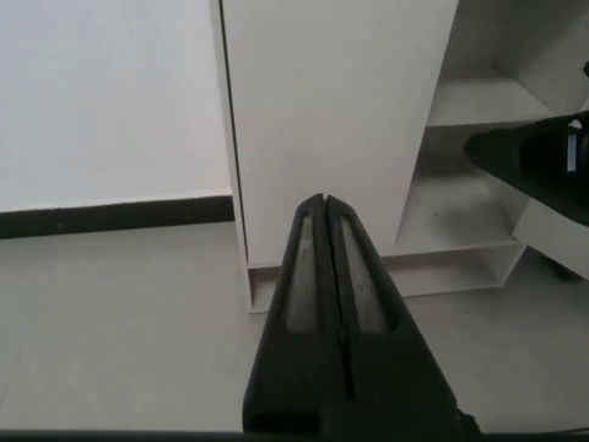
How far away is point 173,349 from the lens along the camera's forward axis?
606 millimetres

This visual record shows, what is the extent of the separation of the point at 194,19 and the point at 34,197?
41.7 centimetres

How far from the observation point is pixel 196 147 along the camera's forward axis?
67.6 centimetres

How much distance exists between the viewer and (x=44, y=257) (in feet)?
2.31

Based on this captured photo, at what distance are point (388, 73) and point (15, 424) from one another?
2.117ft

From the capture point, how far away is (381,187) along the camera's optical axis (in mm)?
505

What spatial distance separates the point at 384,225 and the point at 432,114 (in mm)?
160

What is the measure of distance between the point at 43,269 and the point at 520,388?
2.638ft

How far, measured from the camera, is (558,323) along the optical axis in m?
0.66

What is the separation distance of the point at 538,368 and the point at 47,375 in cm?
74.3

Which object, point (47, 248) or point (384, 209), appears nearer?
point (384, 209)

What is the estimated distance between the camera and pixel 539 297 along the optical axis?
0.70 metres

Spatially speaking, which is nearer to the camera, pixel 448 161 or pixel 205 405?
pixel 205 405

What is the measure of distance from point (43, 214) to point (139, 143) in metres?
0.23

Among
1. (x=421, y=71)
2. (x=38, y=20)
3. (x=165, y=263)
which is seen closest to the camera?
(x=421, y=71)

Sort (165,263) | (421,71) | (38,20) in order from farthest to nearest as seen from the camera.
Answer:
1. (165,263)
2. (38,20)
3. (421,71)

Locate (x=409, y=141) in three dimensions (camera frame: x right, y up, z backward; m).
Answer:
(0.133, 0.093, -0.466)

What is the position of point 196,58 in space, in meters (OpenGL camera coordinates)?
(-0.145, 0.240, -0.585)

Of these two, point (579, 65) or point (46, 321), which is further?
point (46, 321)

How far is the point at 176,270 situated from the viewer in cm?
69.6

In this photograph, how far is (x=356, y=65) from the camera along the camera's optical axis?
1.282 ft

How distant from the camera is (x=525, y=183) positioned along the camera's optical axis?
1.120ft

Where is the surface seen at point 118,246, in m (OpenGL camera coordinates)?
(-0.326, -0.046, -0.727)
